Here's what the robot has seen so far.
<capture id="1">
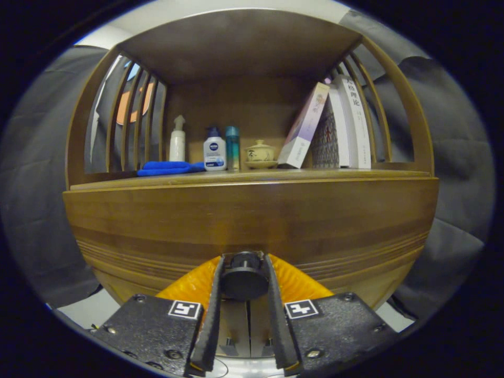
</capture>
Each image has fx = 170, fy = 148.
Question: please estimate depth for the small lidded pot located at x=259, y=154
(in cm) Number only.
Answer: 40.4

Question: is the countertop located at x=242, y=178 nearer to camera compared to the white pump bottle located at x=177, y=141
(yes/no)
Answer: yes

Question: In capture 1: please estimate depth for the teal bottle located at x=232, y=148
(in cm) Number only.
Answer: 45.8

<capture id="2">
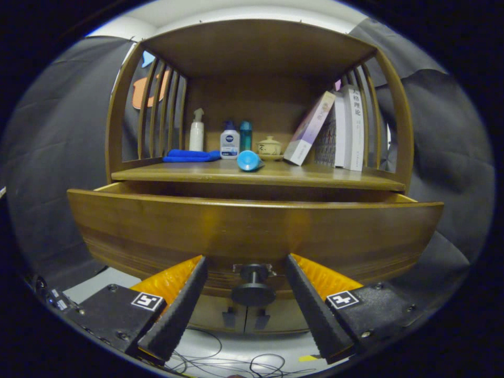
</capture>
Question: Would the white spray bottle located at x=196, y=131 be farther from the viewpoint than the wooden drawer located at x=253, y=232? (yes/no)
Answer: yes

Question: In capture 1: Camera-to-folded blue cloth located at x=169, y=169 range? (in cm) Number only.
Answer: 34.0

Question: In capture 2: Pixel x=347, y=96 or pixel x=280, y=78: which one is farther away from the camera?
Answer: pixel x=280, y=78

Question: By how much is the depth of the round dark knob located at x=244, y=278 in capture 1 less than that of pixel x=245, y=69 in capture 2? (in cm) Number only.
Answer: 33.5

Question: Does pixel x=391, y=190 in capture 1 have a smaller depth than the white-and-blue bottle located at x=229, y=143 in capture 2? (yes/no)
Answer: yes

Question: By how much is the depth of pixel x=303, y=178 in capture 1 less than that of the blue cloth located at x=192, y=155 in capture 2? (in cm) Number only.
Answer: 28.6

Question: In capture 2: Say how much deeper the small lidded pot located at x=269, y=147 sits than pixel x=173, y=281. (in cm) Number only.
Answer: 38.0

